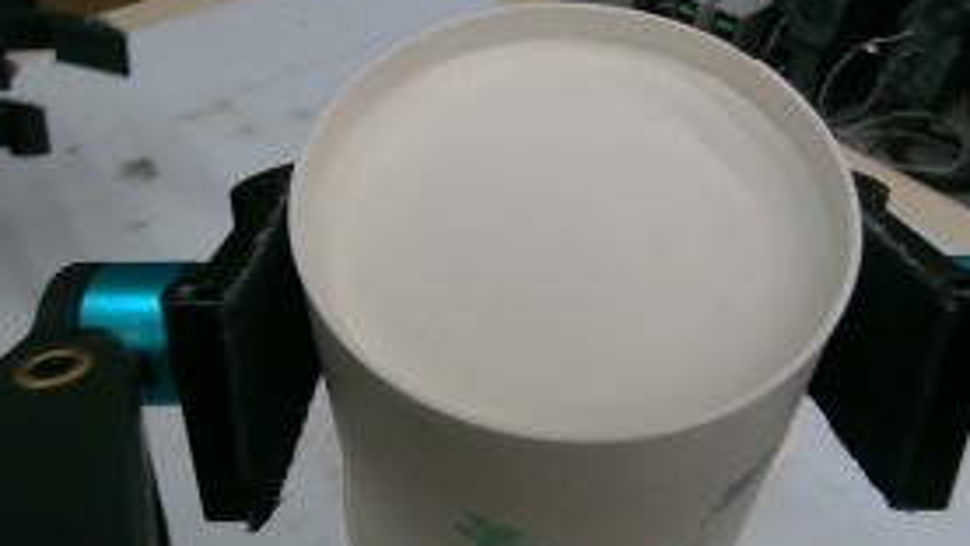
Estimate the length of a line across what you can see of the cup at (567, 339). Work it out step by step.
Physical size: about 4.9 cm
Edge pixels: (316, 339), (828, 339)
Apparent size = 828 - 316 = 512 px
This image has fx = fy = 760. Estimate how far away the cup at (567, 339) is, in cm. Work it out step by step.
Distance = focal length * physical size / apparent size = 760 * 4.9 / 512 = 7.3 cm
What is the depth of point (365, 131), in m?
0.092
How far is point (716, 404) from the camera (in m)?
0.072
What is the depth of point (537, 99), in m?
0.094
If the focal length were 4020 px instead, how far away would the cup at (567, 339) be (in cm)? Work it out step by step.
Distance = focal length * physical size / apparent size = 4020 * 4.9 / 512 = 38.5 cm
